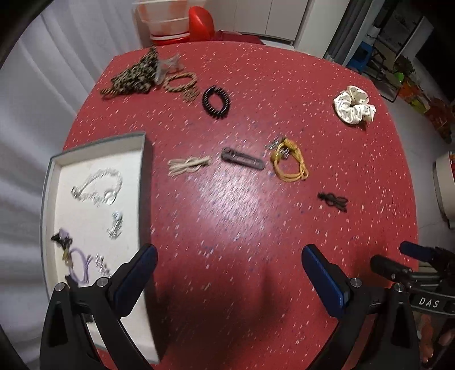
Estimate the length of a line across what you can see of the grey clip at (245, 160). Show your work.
Actual span ≈ 5.8 cm
Edge pixels: (221, 152), (264, 167)
Span in pixels = √((264 - 221)² + (167 - 152)²) = 46 px
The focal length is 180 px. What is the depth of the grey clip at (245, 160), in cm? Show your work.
Distance from the camera = focal length × actual span / span in pixels = 180 × 5.8 / 46 = 22.7 cm
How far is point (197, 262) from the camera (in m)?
0.190
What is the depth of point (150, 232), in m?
0.195
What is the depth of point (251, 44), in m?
0.305
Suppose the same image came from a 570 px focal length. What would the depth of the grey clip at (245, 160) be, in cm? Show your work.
Distance from the camera = focal length × actual span / span in pixels = 570 × 5.8 / 46 = 71.9 cm
